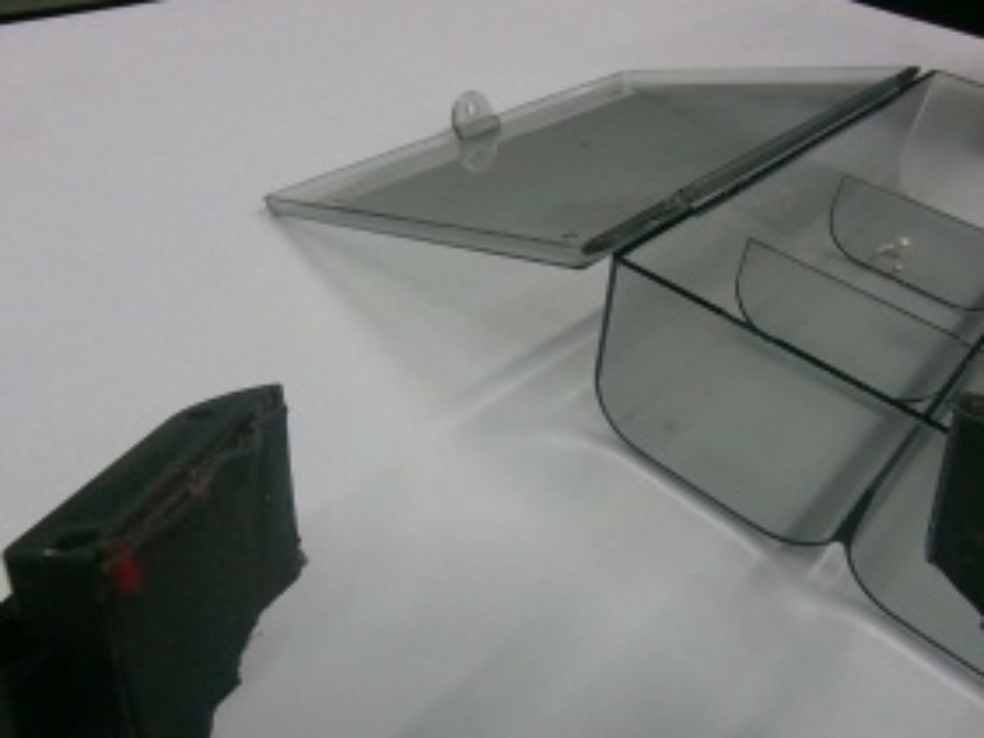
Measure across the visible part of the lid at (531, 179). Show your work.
True span ≈ 15.4 cm
Opposite edges: (280, 214), (814, 141)
Span in the image = √((814 - 280)² + (214 - 141)²) = 539 px
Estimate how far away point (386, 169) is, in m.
0.256
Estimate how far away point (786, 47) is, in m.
0.394
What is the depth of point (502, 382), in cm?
18.3
